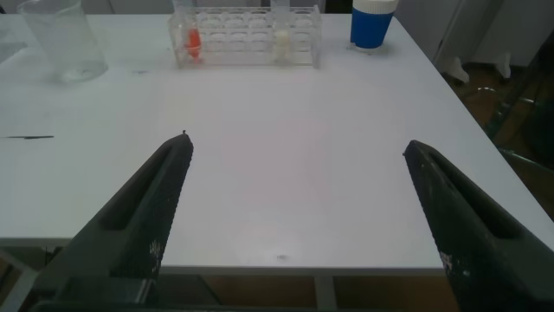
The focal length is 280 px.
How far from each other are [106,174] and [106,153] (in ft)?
0.115

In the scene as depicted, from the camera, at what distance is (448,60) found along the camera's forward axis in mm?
1630

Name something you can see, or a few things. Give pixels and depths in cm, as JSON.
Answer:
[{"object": "white tube", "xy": [280, 35], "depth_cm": 44.6}]

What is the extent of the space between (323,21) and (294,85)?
10.52 inches

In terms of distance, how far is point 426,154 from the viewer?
10.9 cm

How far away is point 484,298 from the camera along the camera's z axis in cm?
7.5

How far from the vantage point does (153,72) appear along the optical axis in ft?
1.523

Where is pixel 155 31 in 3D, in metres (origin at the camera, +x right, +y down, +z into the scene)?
(-0.247, -0.262, 0.576)

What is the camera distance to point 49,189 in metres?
0.301

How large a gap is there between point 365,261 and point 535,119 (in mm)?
1542

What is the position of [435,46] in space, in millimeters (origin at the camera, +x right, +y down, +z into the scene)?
(879, -615, 1523)

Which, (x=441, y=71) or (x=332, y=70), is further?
(x=441, y=71)

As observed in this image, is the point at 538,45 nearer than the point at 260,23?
No

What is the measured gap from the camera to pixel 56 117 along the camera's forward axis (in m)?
0.384

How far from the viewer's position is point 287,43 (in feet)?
1.478

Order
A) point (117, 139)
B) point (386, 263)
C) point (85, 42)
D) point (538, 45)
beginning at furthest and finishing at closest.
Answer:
1. point (538, 45)
2. point (85, 42)
3. point (117, 139)
4. point (386, 263)

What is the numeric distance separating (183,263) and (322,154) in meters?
0.188

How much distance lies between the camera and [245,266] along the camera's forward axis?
24.4 cm
